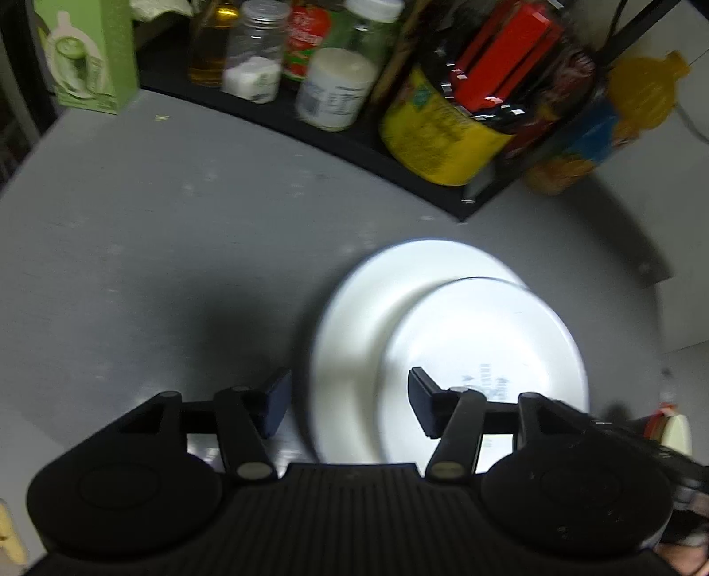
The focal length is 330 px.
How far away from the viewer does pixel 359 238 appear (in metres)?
0.25

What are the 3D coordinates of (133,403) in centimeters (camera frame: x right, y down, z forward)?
(-13.4, 6.6, 16.0)

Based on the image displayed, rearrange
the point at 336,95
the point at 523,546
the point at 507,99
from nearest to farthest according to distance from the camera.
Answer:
the point at 523,546
the point at 507,99
the point at 336,95

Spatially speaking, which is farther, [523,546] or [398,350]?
[398,350]

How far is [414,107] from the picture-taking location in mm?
210

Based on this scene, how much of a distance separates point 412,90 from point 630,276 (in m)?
0.50

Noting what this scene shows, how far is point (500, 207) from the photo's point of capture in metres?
0.32

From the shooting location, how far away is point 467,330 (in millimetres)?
200

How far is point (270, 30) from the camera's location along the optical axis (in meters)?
0.17

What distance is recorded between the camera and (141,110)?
0.21 meters

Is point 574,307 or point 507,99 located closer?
point 507,99

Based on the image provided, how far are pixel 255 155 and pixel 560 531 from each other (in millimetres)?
275

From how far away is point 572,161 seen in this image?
29.4cm

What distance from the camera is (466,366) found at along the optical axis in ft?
0.64

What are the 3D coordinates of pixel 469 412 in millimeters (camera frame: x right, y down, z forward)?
(33, 33, 85)

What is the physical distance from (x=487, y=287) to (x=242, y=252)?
162 millimetres

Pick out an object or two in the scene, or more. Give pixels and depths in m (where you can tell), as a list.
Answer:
- large plate (368,319): 0.191 m
- green box (95,58)
- small plate (488,341): 0.203 m

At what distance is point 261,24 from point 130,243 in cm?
17.9
